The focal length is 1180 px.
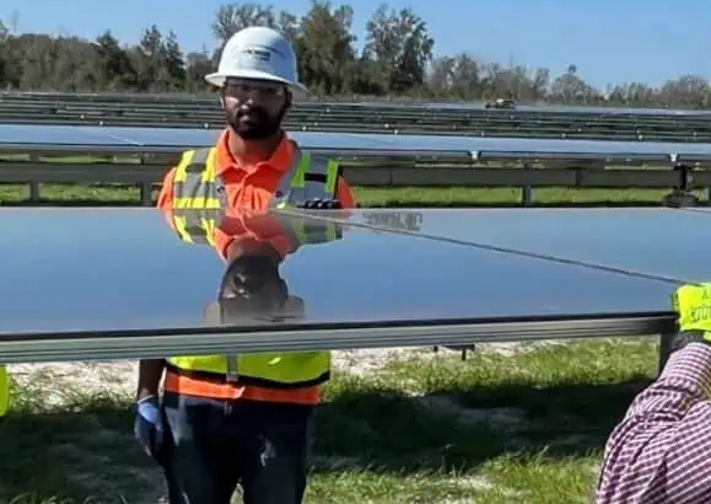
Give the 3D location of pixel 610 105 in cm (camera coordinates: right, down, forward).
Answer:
(1155, -662, 5234)

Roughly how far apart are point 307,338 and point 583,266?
4.22 feet

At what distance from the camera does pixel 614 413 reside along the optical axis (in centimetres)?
715

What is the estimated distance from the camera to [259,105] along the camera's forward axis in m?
3.90

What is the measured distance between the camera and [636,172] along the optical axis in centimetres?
1617

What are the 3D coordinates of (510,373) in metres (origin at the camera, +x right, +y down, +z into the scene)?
(1.06, 0.83, 8.04)

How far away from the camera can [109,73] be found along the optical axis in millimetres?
51305

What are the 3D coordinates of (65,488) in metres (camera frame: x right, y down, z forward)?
(-1.33, 1.09, 5.63)

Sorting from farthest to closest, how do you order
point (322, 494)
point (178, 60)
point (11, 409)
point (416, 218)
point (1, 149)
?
point (178, 60) > point (1, 149) > point (11, 409) > point (322, 494) > point (416, 218)

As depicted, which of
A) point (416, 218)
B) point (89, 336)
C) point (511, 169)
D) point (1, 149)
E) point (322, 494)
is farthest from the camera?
point (511, 169)

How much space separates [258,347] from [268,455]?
3.80ft

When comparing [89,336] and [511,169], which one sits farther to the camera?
[511,169]

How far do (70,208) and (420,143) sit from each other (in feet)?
42.5

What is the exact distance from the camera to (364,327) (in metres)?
2.22

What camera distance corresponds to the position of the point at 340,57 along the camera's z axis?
55481 millimetres

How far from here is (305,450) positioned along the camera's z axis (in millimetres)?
3344

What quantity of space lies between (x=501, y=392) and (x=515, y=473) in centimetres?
165

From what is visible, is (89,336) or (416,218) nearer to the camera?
(89,336)

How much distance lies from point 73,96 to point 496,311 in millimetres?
31506

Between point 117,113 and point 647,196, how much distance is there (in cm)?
1199

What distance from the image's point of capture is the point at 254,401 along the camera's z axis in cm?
324

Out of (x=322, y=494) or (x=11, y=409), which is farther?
(x=11, y=409)

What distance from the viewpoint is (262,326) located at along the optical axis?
218 centimetres
